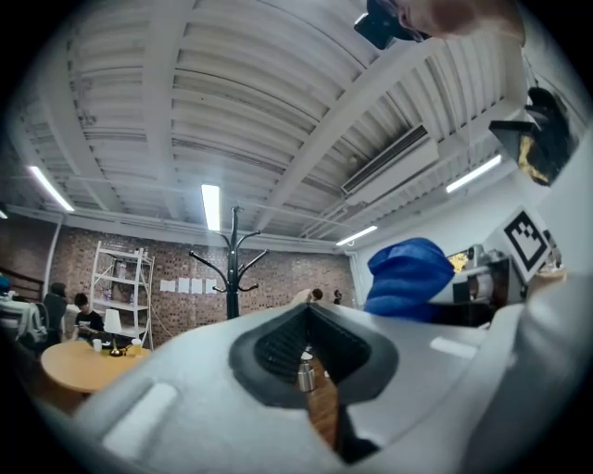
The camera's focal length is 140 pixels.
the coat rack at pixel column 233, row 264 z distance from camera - 573 millimetres
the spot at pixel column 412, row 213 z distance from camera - 2468 millimetres
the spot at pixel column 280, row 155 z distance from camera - 1536 millimetres
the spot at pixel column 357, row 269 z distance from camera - 4142 millimetres
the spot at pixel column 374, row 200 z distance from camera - 2207 millimetres
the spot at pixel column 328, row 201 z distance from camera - 2521 millimetres
